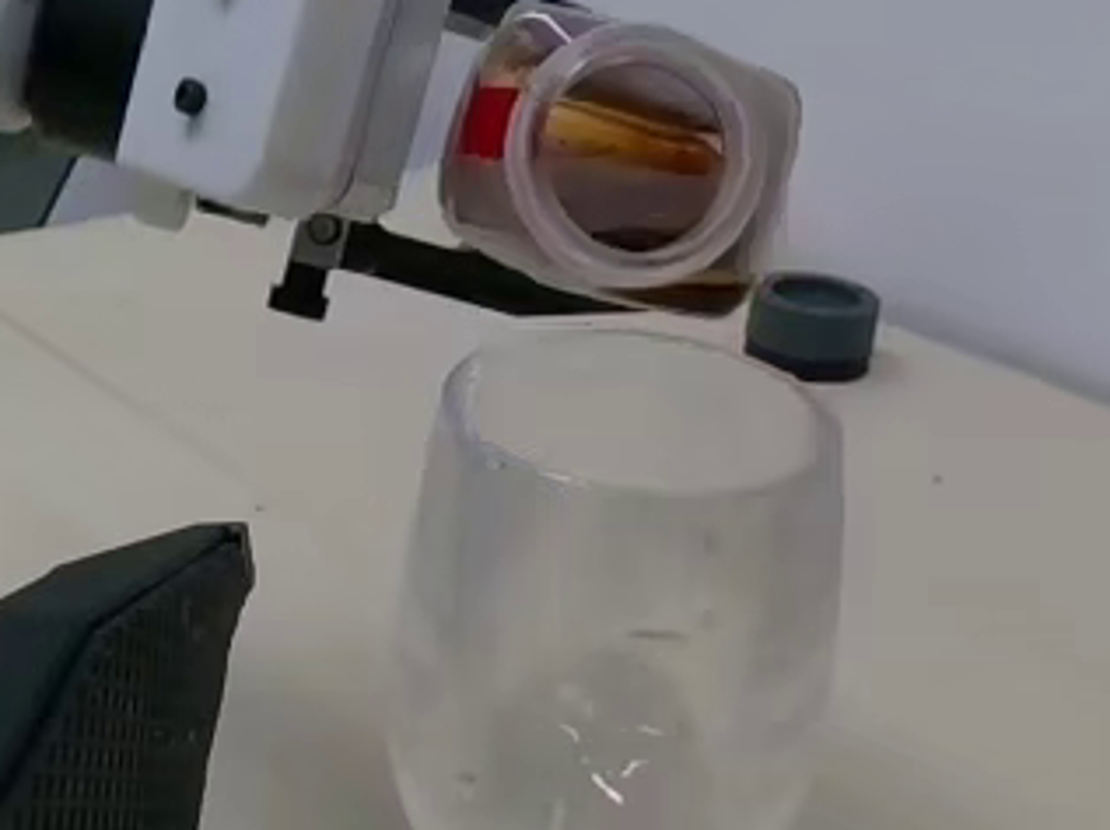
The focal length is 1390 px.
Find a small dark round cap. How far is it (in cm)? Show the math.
Location: (814, 323)
Edges: (747, 327), (877, 327)
Size in the image = 877 − 747 = 130 px
True size ≈ 6.1 cm
Distance = focal length × true size / size in the image = 1390 × 6.1 / 130 = 65.2 cm
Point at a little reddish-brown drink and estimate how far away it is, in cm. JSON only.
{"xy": [628, 138], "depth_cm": 21.1}
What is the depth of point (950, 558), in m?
0.510
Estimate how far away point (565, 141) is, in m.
0.208
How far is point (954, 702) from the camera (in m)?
0.429
